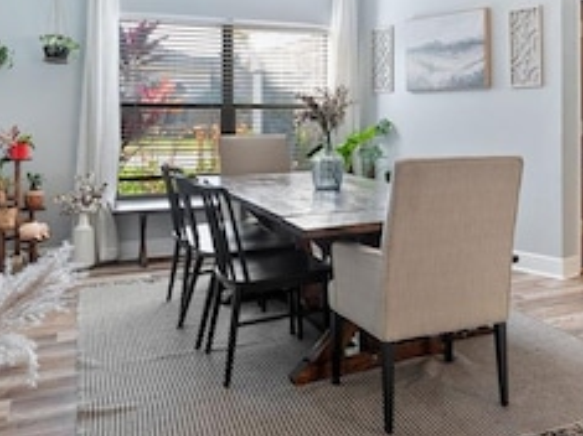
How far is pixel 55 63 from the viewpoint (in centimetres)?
578

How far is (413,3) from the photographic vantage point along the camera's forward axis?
18.5 feet

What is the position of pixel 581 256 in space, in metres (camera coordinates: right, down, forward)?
(2.08, 0.29, 4.57)

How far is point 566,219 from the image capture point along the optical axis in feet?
14.6

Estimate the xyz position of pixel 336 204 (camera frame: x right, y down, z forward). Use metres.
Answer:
(0.23, -0.07, 3.24)

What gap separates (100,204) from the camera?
5.67m

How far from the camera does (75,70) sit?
231 inches

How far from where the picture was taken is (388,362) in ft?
8.23

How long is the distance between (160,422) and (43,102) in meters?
3.73

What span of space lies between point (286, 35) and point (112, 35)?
5.01 feet

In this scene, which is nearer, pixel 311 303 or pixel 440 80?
pixel 311 303

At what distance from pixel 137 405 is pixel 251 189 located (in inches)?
52.4

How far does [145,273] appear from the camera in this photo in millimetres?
5386

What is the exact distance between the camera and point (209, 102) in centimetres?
628

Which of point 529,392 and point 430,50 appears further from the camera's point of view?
point 430,50

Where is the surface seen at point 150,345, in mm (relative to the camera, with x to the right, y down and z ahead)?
(-642, 597, 3740)

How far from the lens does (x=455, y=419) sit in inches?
103

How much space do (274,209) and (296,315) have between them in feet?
2.24

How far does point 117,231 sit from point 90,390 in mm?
2810

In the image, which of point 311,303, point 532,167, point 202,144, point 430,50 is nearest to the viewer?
point 311,303

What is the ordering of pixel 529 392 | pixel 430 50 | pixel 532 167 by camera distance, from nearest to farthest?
1. pixel 529 392
2. pixel 532 167
3. pixel 430 50

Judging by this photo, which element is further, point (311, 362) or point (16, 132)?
point (16, 132)

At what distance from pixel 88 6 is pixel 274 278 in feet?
12.1
